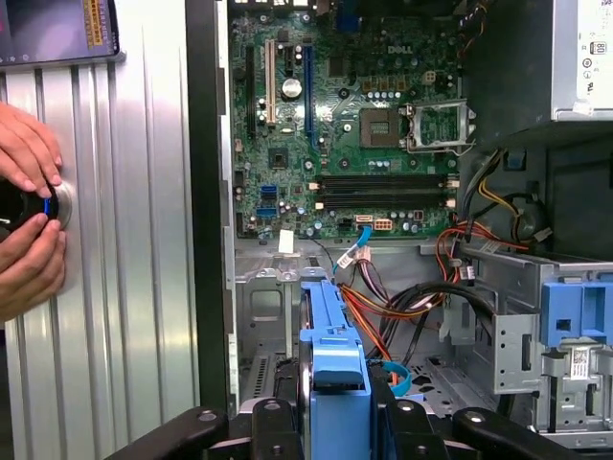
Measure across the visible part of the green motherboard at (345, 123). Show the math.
Real span ≈ 22.0 cm
Edges: (345, 33), (345, 236)
Apparent span = 236 - 33 = 203 px
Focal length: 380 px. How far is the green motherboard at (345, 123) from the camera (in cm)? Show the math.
Distance from the camera = focal length * real span / apparent span = 380 * 22.0 / 203 = 41.2 cm
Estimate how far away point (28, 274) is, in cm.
38.7
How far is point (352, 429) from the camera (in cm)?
12.0
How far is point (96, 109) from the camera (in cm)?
42.4
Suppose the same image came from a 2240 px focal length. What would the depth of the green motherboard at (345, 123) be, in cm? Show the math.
Distance from the camera = focal length * real span / apparent span = 2240 * 22.0 / 203 = 242.8 cm
